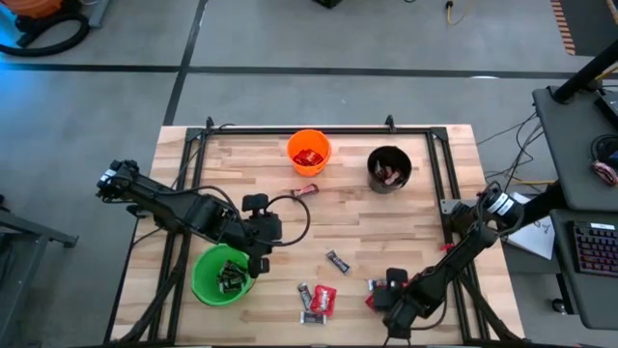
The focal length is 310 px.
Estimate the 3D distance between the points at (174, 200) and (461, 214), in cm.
75.7
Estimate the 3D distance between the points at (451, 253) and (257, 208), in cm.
44.5
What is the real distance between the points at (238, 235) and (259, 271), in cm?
15.1
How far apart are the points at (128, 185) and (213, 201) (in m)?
0.174
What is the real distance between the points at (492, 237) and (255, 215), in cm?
51.4
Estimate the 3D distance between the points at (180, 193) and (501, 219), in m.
0.674
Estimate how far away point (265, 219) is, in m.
0.674
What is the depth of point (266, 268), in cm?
67.9
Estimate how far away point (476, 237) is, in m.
0.637
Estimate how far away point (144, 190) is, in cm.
60.3
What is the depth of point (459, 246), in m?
0.659
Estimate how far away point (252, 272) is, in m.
0.685
